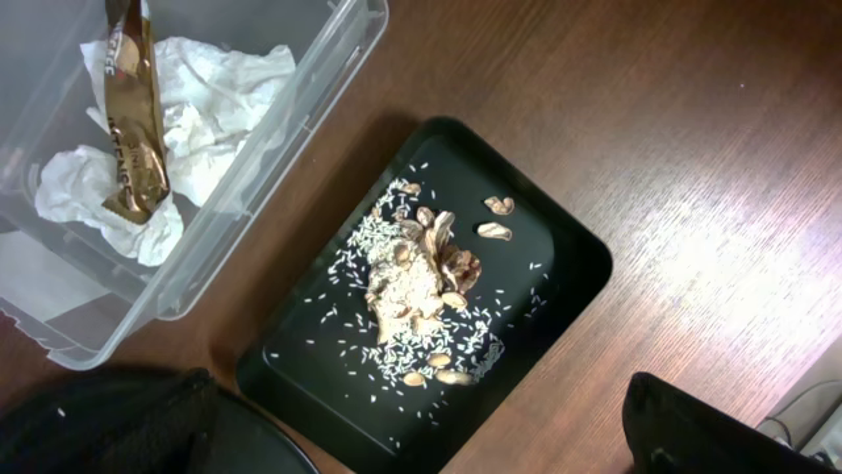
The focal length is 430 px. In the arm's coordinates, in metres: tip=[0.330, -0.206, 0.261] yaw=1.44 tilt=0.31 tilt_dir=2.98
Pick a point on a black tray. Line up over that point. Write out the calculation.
Black tray: at (294, 377)
Where the gripper would land: (415, 239)
Error right in the image ~ -0.107 m
Error up in the image ~ -0.125 m
Image right, in the arm's axes = (cos(yaw), sin(yaw)) = (cos(1.44), sin(1.44)) = (0.130, 0.991)
Image up, in the arm's axes = (-sin(yaw), cos(yaw)) = (-0.991, 0.130)
Move = error right * image right + error up * image up = -0.107 * (0.130, 0.991) + (-0.125) * (-0.991, 0.130) = (0.110, -0.122) m
Target = tip + move = (0.330, -0.206) + (0.110, -0.122) = (0.440, -0.328) m
Distance to move = sqrt(0.110**2 + (-0.122)**2) = 0.164 m
Already lined up (within 0.02 m)? 0.164 >= 0.02, so no
